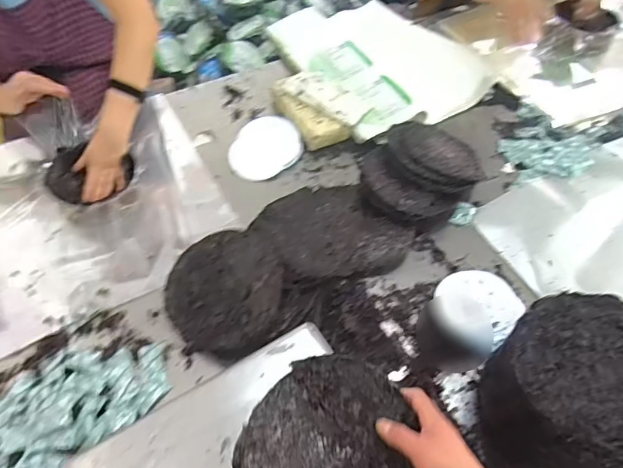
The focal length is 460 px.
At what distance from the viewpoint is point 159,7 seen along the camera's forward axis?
2191 mm

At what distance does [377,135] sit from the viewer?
38.99 inches

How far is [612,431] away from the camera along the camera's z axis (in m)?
0.490

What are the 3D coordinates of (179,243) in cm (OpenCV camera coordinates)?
(-24.7, 1.7, 86.3)

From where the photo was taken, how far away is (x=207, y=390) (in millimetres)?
546

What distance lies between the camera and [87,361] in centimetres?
72.6

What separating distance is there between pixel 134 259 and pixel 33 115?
1.120 ft

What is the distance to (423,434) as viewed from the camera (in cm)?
46.7

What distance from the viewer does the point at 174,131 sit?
1.035m

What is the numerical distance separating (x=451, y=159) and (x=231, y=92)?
54.9 cm

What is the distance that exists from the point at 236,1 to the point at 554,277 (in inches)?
62.10

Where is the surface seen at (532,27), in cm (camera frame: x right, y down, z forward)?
(56.7, -53.0, 119.3)

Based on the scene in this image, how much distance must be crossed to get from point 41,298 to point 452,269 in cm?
71.2

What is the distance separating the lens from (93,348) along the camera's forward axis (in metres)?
0.737

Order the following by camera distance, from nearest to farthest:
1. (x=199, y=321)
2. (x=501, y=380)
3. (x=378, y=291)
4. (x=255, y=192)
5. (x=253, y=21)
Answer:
1. (x=501, y=380)
2. (x=199, y=321)
3. (x=378, y=291)
4. (x=255, y=192)
5. (x=253, y=21)

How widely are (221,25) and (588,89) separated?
1.285 meters

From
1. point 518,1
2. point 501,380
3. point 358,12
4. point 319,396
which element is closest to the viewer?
point 319,396

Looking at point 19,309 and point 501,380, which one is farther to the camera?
point 19,309

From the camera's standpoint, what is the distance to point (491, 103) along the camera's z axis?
1.127 m

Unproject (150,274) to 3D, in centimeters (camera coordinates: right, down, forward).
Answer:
(-29.1, 7.4, 83.3)

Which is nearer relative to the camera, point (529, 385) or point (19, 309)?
point (529, 385)

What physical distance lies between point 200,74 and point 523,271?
1.295 metres

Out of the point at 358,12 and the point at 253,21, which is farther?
the point at 253,21
